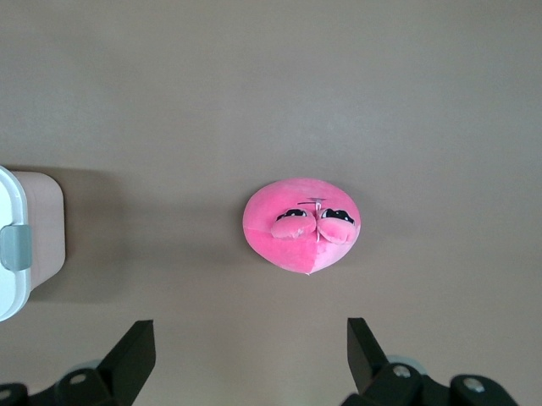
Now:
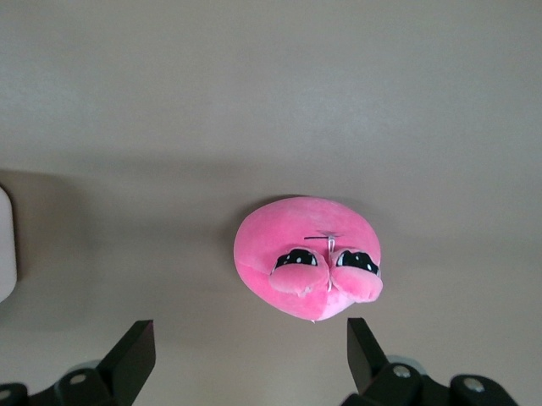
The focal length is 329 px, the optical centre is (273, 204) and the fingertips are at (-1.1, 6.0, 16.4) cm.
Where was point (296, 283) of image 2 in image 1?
[291, 227]
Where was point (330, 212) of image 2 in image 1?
[318, 186]
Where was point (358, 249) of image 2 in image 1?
[339, 208]
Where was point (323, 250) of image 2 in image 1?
[312, 210]
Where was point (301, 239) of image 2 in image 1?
[295, 204]
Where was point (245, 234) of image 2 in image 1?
[251, 206]
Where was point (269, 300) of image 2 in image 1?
[272, 258]
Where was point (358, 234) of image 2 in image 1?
[340, 201]
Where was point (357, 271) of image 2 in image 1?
[337, 221]
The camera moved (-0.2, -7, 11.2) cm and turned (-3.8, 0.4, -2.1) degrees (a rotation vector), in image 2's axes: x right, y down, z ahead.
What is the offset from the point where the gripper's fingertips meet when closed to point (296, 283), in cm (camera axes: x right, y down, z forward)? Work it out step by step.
In image 1: (291, 227)
Lens distortion: small
Without the rotation = (291, 227) rotated by (3.8, -0.4, 2.1) degrees = (288, 206)
Parallax in y = 206 - 283 = -77 px
Pixels from centre = 206 - 204 = 2 px
Depth = (focal length * move down - pixels from centre * move ahead) / parallax = (329 * (-7) - 2 * 11.2) / (-77) = (-2303 - 22.4) / (-77) = -2325.4 / (-77) = 30.2 cm
Right of the camera = (x - centre x) * depth / focal length = (296 - 273) * 30.2 / 329 = 2.1 cm
Down from the camera = (y - centre y) * depth / focal length = (283 - 204) * 30.2 / 329 = 7.3 cm
Offset = (right, down, depth) - fingertips = (2.1, 7.3, 30.2) - (-1.1, 6.0, 16.4) = (3.2, 1.3, 13.8) cm
Between the fingers? no
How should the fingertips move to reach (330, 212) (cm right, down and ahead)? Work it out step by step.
In image 1: (318, 186)
Lens distortion: small
Without the rotation = (318, 186) rotated by (3.8, -0.4, 2.1) degrees = (317, 166)
Parallax in y = 166 - 212 = -46 px
Pixels from centre = 166 - 204 = -38 px
Depth = (focal length * move down - pixels from centre * move ahead) / parallax = (329 * (-7) - (-38) * 11.2) / (-46) = (-2303 - (-425.6)) / (-46) = -1877.4 / (-46) = 40.8 cm
Right of the camera = (x - centre x) * depth / focal length = (330 - 273) * 40.8 / 329 = 7.1 cm
Down from the camera = (y - centre y) * depth / focal length = (212 - 204) * 40.8 / 329 = 1.0 cm
Offset = (right, down, depth) - fingertips = (7.1, 1.0, 40.8) - (-1.1, 6.0, 16.4) = (8.2, -5.0, 24.4) cm
Between the fingers? no
